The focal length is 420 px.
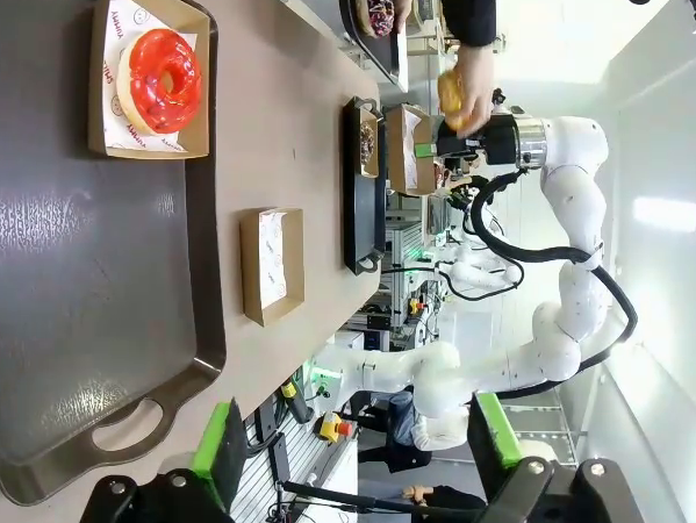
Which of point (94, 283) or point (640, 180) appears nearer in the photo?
point (94, 283)

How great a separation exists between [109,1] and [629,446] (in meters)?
3.779

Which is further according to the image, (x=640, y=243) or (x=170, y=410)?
(x=640, y=243)

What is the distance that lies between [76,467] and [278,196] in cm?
44.7

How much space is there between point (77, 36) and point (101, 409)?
0.988ft

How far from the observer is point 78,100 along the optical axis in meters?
0.259

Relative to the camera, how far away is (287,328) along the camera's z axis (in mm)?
647

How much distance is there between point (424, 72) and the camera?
4.076 m

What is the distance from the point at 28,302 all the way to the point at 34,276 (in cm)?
1.9

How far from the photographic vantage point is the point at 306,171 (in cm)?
68.4

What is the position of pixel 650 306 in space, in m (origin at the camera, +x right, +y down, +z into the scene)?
(2.345, 0.336, 2.666)

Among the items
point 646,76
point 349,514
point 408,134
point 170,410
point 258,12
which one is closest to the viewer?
point 170,410

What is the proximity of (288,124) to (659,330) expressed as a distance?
10.112 feet

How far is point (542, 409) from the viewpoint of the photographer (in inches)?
188.06

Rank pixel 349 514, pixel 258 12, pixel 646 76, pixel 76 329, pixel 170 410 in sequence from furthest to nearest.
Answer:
pixel 646 76, pixel 349 514, pixel 258 12, pixel 170 410, pixel 76 329

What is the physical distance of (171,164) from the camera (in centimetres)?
37.4

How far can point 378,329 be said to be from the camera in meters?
2.862

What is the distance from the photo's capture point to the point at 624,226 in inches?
129.46

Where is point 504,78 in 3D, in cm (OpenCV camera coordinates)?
(169.9, -199.8, 407.1)

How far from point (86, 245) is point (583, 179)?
27.45 inches

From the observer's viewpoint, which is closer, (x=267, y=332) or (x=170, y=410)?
(x=170, y=410)

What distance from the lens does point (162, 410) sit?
0.350 metres

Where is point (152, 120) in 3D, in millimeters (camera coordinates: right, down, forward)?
(-157, -114, 302)
